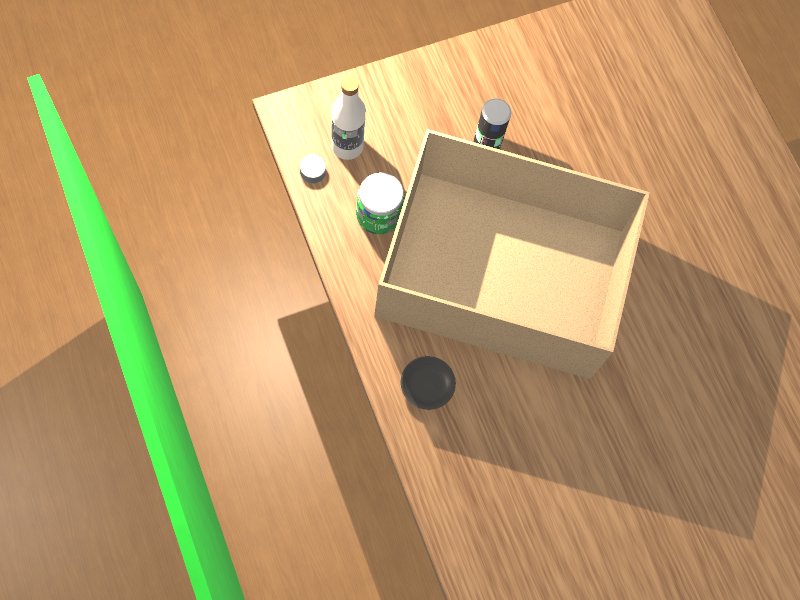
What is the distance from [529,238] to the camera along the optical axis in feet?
6.791

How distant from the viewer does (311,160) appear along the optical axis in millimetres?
2069

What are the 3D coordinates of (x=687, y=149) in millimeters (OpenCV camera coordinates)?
(553, -289, 2155)

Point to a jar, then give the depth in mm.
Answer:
(379, 203), 1970 mm

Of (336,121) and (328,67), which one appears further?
(328,67)

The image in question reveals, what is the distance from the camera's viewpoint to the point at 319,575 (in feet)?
8.683

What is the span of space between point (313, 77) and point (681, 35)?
1164 mm

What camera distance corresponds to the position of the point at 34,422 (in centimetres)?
272.2

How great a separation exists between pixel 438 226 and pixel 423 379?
0.964 ft

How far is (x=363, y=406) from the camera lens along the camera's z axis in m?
2.786

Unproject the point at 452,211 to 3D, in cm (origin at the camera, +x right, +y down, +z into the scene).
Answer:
(9.7, -16.4, 207.8)

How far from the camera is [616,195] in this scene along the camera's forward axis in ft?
6.439

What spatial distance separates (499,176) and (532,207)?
11.1 cm

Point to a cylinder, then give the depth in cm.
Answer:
(313, 168), 206.4 cm

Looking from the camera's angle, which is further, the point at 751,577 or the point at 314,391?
the point at 314,391

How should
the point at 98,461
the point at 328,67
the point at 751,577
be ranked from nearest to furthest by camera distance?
the point at 751,577 → the point at 98,461 → the point at 328,67

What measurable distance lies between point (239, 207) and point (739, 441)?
1.489 meters

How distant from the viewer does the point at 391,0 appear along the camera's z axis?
3.175 meters

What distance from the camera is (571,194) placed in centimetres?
200.6
